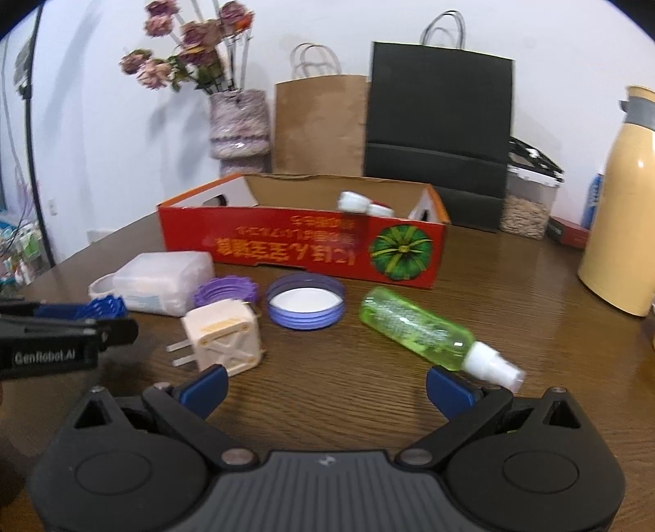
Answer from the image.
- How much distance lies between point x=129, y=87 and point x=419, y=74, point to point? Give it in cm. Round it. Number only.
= 86
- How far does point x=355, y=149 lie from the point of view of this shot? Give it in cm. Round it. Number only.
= 52
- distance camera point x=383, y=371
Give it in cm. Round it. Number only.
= 20
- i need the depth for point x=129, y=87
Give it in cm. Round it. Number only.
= 63
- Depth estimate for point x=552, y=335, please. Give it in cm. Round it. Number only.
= 23
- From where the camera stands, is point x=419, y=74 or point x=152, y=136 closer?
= point x=419, y=74
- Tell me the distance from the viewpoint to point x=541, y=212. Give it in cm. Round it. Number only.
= 44
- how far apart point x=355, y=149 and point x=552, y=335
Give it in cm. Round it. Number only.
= 45
